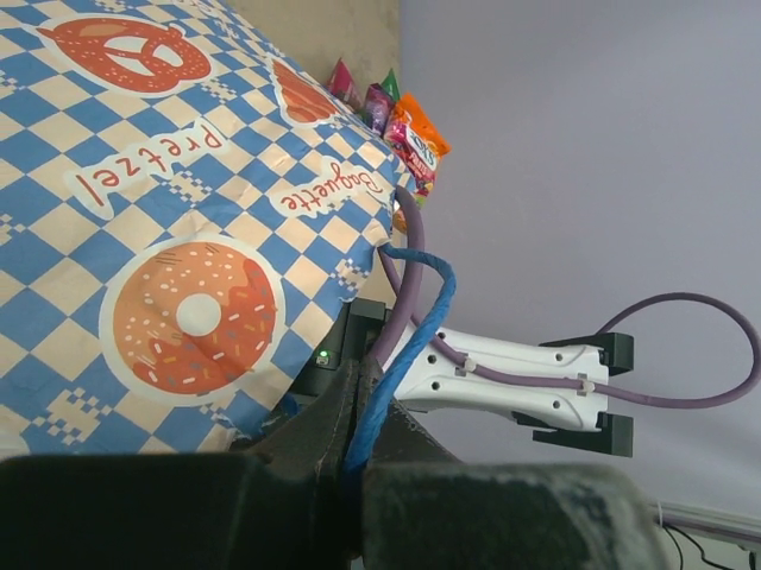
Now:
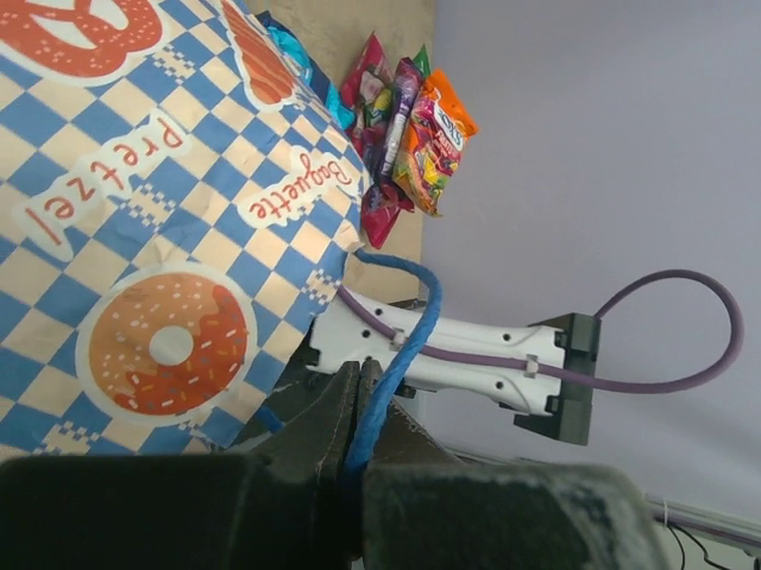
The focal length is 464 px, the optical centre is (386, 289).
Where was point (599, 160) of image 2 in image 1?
[569, 171]
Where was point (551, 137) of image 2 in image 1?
[521, 151]
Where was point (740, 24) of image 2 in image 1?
[690, 37]
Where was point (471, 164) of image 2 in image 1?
[446, 183]
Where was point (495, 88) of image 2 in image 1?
[463, 106]
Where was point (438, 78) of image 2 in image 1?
[408, 102]
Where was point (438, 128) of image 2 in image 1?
[411, 151]
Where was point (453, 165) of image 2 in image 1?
[428, 185]
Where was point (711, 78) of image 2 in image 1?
[669, 88]
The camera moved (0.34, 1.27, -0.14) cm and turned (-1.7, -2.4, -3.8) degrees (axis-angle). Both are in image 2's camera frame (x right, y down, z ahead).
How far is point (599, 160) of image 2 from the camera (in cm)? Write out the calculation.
Match in image 1: (569, 171)
Lens distortion: small
Corrected for the turn = (569, 171) rotated by (1.7, 2.4, 3.8) degrees = (602, 167)
Parallax in y = 167 - 160 = 7 px, too small to triangulate
Depth by eye: about 78.1 cm
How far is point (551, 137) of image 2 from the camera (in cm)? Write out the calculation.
Match in image 1: (521, 151)
Lens distortion: small
Corrected for the turn = (521, 151) rotated by (1.7, 2.4, 3.8) degrees = (553, 144)
Parallax in y = 144 - 137 = 7 px, too small to triangulate
Depth by eye: about 81.8 cm
